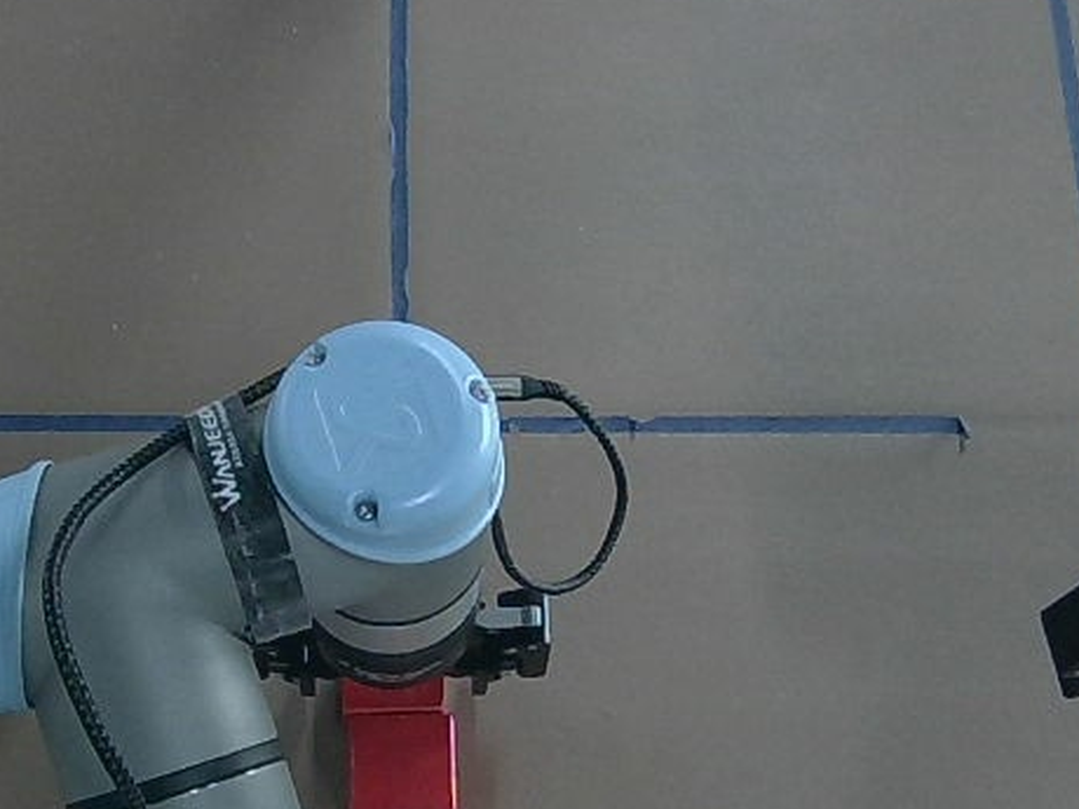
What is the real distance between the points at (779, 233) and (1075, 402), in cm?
18.9
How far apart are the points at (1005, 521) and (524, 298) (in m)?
0.290
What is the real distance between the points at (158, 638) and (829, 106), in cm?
63.3
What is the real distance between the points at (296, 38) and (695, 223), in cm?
26.7
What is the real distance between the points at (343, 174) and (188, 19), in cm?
14.7
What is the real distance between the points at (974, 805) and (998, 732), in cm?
4.2
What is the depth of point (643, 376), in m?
0.908
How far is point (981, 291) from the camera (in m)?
0.934
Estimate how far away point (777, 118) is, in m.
0.972
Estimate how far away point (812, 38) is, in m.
0.989
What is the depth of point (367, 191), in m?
0.946
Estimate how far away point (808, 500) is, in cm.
88.6
